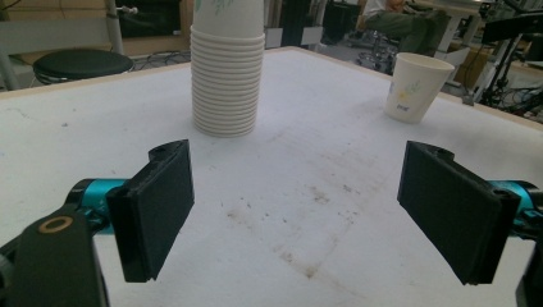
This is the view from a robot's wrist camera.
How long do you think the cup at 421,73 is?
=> around 9.4 cm
